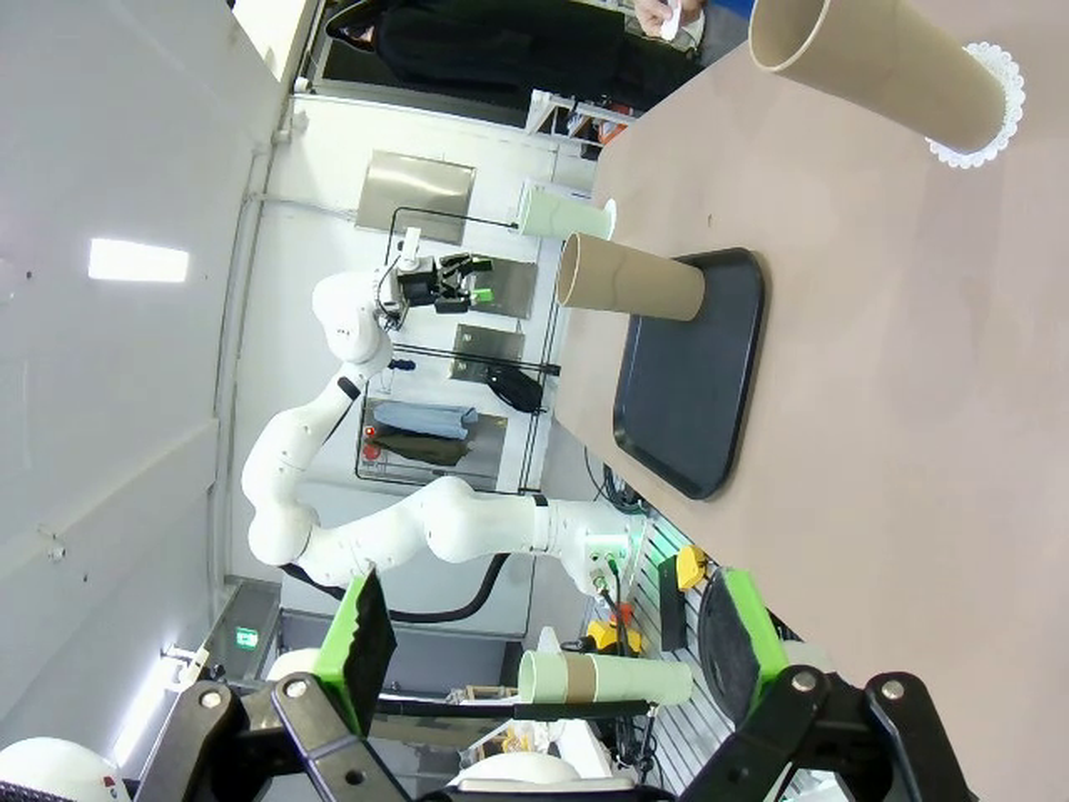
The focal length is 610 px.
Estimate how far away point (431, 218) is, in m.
4.20
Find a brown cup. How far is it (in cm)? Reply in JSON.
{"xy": [610, 276], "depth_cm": 63.2}
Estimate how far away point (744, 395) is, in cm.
55.8
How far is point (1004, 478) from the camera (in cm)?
26.8
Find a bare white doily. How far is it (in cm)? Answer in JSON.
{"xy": [989, 54], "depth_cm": 26.9}
